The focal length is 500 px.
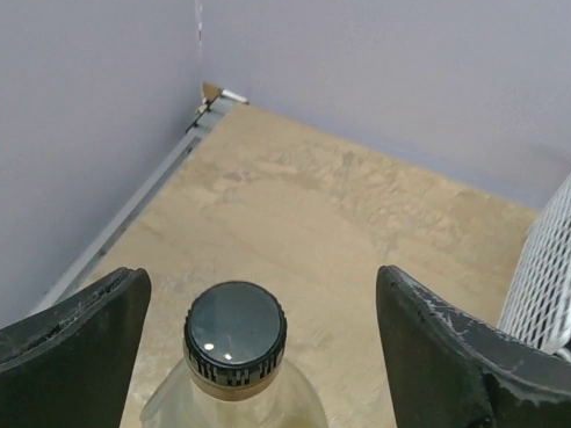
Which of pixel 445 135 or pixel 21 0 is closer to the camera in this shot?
pixel 21 0

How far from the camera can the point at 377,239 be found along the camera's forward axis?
47.2 cm

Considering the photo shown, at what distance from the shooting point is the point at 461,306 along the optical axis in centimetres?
43.4

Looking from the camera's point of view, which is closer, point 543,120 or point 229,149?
point 543,120

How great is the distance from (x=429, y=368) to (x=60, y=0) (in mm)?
360

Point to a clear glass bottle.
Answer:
[236, 334]

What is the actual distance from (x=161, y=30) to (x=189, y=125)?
0.486 ft

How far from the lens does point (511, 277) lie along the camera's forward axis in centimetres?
45.7

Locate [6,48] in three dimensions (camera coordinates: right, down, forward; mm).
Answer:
(-183, -108, 319)

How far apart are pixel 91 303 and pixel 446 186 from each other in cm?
46.4

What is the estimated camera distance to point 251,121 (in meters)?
0.56

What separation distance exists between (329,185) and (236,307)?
1.233 feet

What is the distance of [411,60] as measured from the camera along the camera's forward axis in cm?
45.6

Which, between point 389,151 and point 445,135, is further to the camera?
point 389,151

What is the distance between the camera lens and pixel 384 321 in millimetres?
138

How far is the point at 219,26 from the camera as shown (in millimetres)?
526

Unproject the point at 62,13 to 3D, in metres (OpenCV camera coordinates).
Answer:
(-0.161, -0.144, 0.351)

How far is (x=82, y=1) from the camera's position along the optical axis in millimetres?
366
